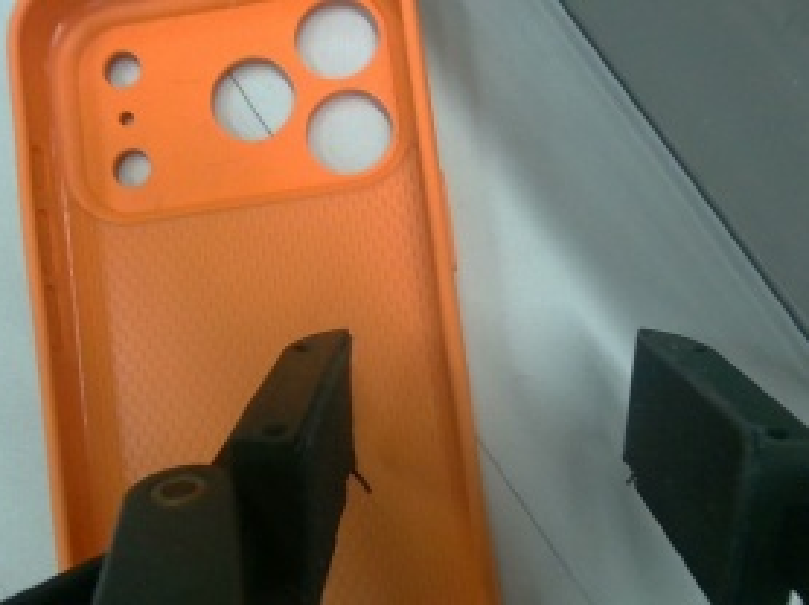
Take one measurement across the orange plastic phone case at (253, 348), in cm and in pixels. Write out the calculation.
Real span ≈ 7.6 cm
Edges: (42, 372), (458, 326)
Span in pixels = sqrt((458 - 42)^2 + (372 - 326)^2) = 419 px
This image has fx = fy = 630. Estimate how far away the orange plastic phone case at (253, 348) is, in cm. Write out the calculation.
Depth = focal length * real span / span in pixels = 630 * 7.6 / 419 = 11.4 cm
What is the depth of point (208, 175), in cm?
12.3
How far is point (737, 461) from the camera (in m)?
0.070
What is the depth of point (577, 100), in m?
0.124
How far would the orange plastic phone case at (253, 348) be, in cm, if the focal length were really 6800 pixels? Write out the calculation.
Depth = focal length * real span / span in pixels = 6800 * 7.6 / 419 = 123.3 cm
